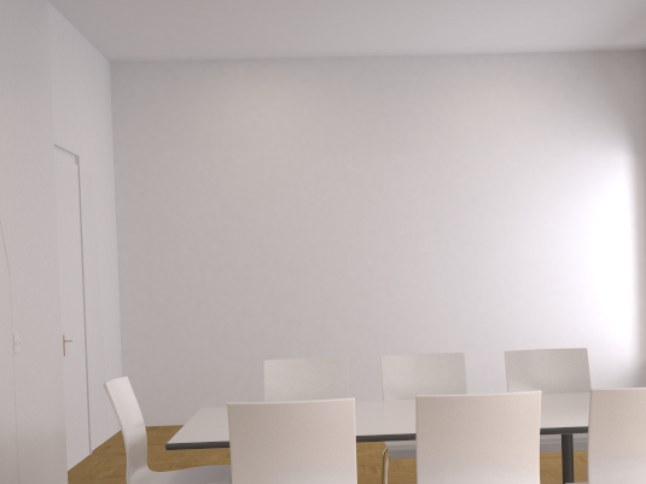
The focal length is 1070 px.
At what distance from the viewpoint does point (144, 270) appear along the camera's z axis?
10395 millimetres

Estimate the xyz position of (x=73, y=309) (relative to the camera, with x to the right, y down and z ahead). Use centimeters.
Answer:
(-193, 53, 841)

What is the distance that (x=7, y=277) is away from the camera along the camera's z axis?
6.26 meters

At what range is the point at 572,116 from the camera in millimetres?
10437

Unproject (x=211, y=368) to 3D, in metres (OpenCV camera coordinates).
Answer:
(-1.07, 1.23, 10.36)

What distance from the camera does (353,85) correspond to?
1045cm

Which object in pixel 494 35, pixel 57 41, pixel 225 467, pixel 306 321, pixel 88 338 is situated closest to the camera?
pixel 225 467

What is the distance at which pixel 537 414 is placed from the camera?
3975 millimetres

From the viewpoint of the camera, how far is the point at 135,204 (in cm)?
1042

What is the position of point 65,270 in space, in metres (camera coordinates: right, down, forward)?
(-1.94, 0.22, 8.23)

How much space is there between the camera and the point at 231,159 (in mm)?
10426

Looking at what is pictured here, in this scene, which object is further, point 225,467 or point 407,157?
point 407,157

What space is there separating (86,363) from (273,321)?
2.16 metres

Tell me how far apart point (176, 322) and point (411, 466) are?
140 inches

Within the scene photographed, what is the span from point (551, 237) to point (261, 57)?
3.29 m

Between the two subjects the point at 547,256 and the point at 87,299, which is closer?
the point at 87,299

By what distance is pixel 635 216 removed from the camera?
10.4 meters

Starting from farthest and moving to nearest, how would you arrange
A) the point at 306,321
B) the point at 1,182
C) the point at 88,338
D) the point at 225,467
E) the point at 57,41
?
the point at 306,321, the point at 88,338, the point at 57,41, the point at 1,182, the point at 225,467

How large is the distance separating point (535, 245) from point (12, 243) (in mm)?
5585

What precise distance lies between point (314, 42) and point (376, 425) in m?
5.79

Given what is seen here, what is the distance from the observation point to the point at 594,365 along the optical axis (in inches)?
408

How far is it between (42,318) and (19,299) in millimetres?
512
